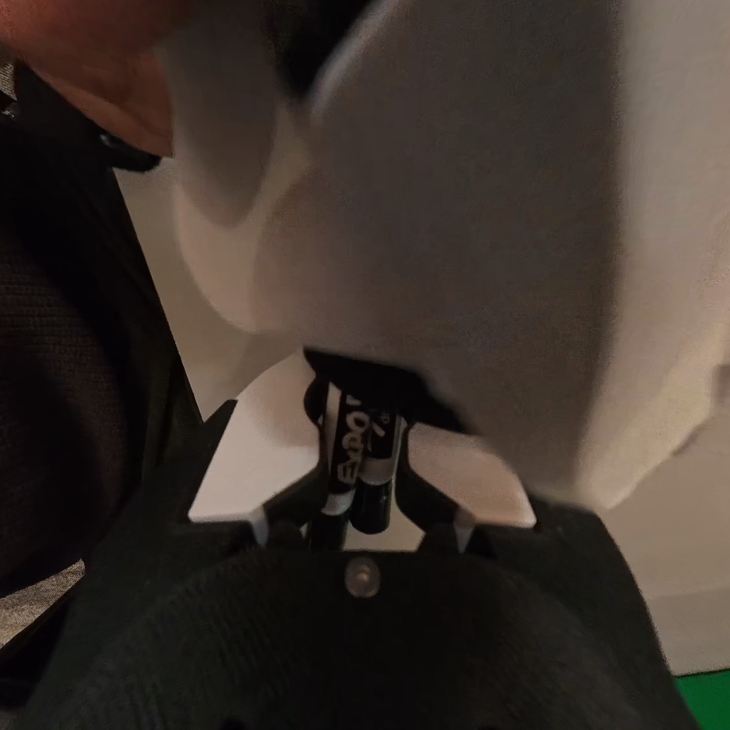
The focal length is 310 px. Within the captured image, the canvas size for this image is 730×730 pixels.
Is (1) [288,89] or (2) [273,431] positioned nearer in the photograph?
(1) [288,89]

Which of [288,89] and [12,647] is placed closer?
[288,89]

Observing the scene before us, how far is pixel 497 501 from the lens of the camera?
2.64 inches

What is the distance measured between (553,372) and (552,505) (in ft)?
0.15

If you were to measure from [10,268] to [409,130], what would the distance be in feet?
0.88

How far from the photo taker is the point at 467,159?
0.094 feet

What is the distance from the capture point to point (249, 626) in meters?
0.04

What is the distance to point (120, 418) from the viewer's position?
234mm

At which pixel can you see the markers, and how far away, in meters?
(357, 466), 0.112 meters

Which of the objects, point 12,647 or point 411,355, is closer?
point 411,355

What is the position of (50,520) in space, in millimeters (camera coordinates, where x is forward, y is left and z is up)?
(218, 224, -111)

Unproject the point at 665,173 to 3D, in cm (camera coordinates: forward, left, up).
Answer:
(3.0, -3.0, 1.9)

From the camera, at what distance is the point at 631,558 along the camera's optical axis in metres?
0.20

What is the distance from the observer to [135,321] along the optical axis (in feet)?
0.82

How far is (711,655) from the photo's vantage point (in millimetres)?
208

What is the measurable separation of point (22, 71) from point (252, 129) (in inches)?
4.17

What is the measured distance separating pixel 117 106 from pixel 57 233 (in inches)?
9.48

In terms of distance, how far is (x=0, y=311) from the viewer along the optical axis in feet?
0.58
